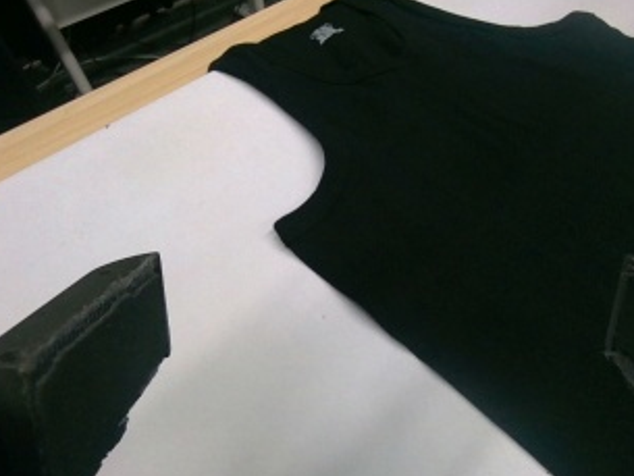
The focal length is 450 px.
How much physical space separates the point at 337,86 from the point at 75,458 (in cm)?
34.6

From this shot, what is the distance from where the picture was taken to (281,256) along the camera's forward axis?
272 mm

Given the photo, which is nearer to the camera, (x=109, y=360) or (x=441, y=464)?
(x=109, y=360)

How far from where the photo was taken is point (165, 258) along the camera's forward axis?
28.0 centimetres

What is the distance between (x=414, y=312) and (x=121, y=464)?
6.15 inches

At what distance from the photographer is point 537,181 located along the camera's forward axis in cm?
28.3

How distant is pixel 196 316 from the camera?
0.828 feet

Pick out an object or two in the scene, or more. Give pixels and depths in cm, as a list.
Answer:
- small white label (325, 32): 42.5 cm

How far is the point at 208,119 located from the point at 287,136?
0.230 feet

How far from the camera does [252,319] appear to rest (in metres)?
0.248

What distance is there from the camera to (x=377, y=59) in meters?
0.388

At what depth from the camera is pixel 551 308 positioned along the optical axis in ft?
0.751

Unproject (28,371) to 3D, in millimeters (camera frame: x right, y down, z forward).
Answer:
(-35, 16, 57)

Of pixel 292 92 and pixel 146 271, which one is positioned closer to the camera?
pixel 146 271

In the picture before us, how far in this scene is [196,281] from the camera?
26.7 centimetres

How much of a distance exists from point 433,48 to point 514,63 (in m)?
0.070

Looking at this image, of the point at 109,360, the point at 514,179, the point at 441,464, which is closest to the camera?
the point at 109,360

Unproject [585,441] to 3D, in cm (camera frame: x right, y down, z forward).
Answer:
(11.8, 9.0, 19.0)
